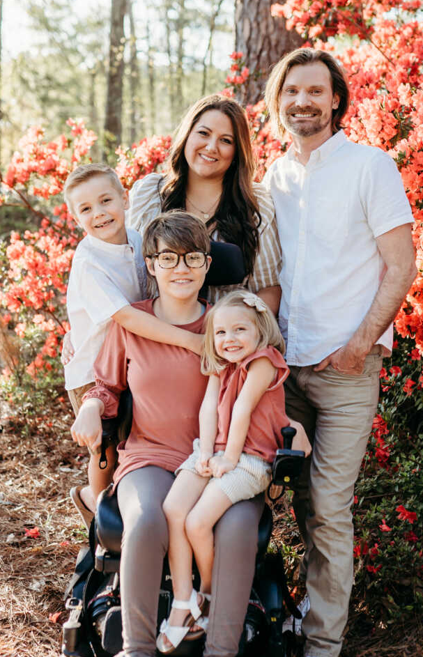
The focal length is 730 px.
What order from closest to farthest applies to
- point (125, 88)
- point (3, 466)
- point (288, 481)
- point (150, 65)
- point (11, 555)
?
point (288, 481)
point (11, 555)
point (3, 466)
point (150, 65)
point (125, 88)

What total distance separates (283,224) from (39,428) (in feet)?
10.0

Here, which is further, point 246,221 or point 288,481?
point 246,221

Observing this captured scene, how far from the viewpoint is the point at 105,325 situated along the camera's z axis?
283 centimetres

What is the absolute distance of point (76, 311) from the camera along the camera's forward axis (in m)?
2.86

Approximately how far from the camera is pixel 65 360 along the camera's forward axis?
10.4ft

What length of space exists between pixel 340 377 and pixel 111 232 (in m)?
1.04

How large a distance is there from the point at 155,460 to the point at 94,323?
61 cm

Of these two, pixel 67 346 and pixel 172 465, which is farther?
pixel 67 346

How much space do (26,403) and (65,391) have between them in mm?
299

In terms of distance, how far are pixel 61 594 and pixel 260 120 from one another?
2.98m

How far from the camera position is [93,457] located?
270 centimetres

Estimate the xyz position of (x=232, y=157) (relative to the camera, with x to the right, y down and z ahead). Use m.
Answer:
(0.08, -0.68, 2.93)

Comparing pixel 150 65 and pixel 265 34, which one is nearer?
pixel 265 34

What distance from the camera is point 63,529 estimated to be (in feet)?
13.1

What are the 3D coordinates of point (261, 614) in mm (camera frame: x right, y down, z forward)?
(170, 965, 2471)

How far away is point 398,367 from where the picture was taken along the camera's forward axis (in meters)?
3.45

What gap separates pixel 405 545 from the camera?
2997mm

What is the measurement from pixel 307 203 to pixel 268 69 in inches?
99.7

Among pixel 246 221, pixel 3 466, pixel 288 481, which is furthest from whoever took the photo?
pixel 3 466

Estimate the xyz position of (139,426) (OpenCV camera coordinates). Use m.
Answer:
(-0.26, 0.35, 2.65)

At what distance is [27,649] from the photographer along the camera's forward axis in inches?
115

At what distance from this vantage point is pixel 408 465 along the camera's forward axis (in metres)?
3.24
